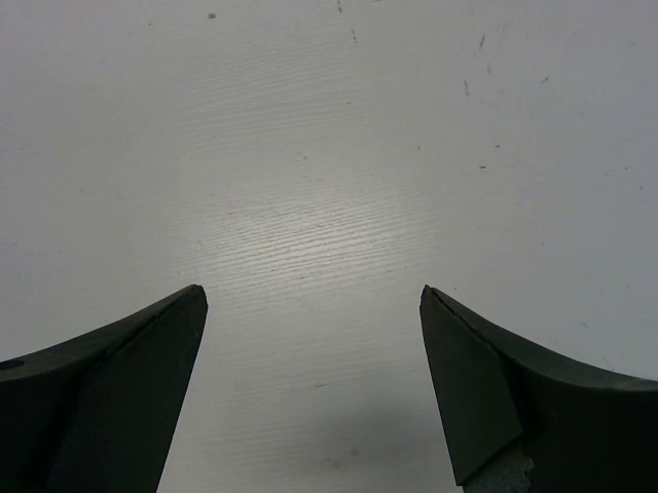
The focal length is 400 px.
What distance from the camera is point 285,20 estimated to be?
0.346m

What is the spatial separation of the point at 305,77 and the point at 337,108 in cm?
3.9

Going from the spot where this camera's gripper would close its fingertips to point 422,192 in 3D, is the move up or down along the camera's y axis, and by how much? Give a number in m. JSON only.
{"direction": "up", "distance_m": 0.064}

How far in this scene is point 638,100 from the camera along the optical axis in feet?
1.040

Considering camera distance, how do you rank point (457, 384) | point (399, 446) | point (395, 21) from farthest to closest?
1. point (395, 21)
2. point (399, 446)
3. point (457, 384)

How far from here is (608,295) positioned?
0.294 meters

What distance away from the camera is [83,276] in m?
0.320

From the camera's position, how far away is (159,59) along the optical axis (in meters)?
0.347

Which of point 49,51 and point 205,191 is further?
point 49,51

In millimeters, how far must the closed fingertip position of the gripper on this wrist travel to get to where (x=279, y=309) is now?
162

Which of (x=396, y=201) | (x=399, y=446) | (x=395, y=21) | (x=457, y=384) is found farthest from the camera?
(x=395, y=21)

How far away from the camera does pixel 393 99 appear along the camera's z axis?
0.328 metres

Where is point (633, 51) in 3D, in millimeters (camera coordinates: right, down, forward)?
(247, -163, 324)

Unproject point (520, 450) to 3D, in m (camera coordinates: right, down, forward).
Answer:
(0.036, 0.037, 0.074)

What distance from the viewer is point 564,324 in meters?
0.292

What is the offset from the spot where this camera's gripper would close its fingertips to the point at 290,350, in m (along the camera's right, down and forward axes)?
(-0.023, 0.057, 0.151)

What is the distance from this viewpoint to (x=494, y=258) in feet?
0.994

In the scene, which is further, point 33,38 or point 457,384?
point 33,38

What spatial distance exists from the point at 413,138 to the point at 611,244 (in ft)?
0.556

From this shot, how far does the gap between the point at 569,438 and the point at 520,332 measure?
0.258m

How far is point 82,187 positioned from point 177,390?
27.9 centimetres

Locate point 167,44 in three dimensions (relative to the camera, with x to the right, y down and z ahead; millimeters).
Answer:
(-142, -182, 349)

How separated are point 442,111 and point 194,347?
27.4 centimetres

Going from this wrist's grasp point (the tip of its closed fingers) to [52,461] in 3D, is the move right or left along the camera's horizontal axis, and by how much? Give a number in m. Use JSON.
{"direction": "left", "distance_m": 0.042}

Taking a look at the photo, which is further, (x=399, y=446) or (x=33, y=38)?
(x=33, y=38)

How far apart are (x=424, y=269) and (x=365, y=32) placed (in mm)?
207

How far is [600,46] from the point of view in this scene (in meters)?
0.326
